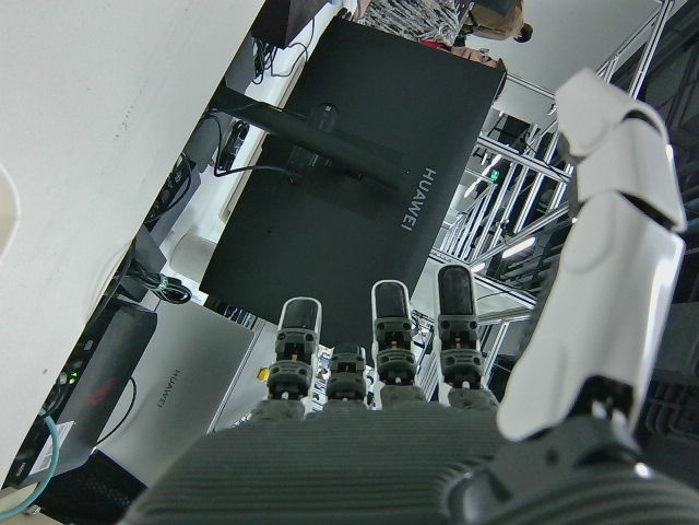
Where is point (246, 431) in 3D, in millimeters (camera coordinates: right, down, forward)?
(-22, 34, 106)

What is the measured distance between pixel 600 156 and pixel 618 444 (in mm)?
54

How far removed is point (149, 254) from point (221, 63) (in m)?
0.299

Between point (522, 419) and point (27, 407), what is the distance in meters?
0.586

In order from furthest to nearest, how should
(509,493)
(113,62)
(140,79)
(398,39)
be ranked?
(398,39) → (140,79) → (113,62) → (509,493)

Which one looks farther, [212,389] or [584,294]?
[212,389]

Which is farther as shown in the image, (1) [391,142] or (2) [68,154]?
(1) [391,142]

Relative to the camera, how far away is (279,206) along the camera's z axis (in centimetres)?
80.6

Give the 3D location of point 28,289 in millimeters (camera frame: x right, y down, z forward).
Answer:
(-286, 21, 449)

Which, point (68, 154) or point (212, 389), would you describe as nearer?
point (68, 154)

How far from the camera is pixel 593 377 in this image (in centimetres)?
8.2

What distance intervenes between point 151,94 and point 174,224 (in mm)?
409

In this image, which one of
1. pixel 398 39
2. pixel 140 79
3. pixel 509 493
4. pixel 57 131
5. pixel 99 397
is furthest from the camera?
pixel 398 39

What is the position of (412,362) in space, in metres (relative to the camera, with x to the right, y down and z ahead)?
(0.027, 0.042, 0.224)

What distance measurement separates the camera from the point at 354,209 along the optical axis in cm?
78.9

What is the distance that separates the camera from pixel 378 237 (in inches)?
30.63

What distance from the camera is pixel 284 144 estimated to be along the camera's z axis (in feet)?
2.703

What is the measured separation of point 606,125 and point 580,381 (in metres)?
0.053

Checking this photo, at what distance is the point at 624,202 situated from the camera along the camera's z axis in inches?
3.57

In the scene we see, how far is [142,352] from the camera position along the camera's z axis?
0.842 metres

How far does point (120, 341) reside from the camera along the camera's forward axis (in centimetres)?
74.2

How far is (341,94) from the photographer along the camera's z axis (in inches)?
33.09

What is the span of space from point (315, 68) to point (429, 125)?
22.2cm
